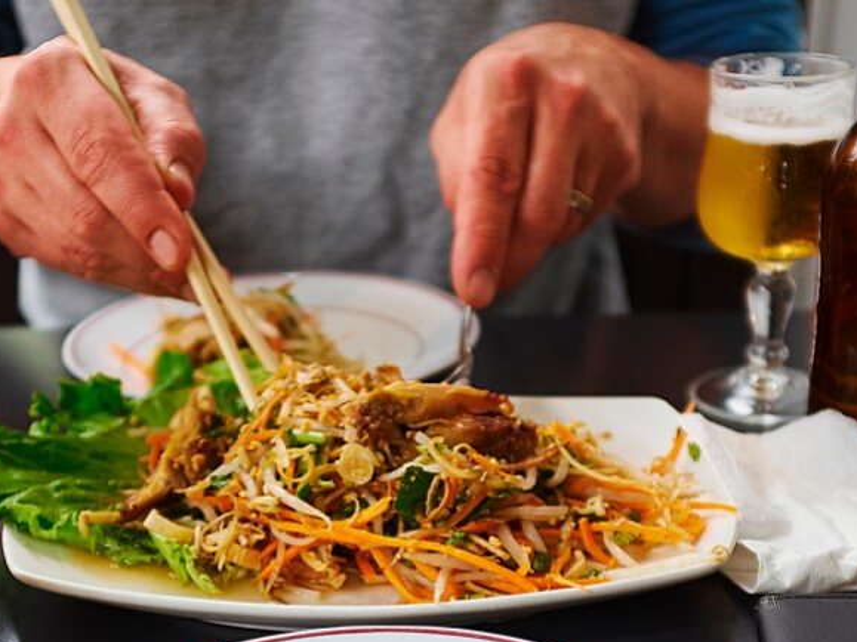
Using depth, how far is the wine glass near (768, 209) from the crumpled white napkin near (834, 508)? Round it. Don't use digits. Eighteen centimetres.
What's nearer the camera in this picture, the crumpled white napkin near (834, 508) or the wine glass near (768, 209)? The crumpled white napkin.
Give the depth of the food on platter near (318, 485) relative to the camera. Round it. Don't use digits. Eighty-one centimetres.
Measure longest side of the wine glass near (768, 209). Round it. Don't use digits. Sixteen centimetres.
